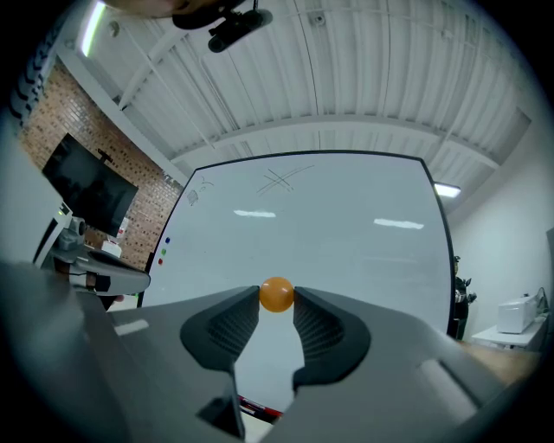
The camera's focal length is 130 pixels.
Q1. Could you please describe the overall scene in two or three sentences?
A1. A wide fisheye view shows a gripper in front of a big whiteboard, with a small orange ball between its dark ribbed fingers. Above is a white ribbed ceiling with beams and lights. A dark screen hangs on a brick wall to the left, and a white wall is on the right.

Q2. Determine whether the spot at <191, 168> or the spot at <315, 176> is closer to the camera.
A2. the spot at <315, 176>

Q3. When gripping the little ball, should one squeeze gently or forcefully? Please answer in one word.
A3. Gently

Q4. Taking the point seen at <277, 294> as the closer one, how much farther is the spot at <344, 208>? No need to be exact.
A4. around 258 mm

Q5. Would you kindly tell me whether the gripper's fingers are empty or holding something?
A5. They are holding a small orange ball at their tips.

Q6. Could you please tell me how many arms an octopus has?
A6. An octopus has eight arms.

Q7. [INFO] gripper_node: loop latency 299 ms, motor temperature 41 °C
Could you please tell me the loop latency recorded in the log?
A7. The loop latency recorded is 299 ms.

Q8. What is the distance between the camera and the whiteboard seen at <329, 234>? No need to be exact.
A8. around 341 mm

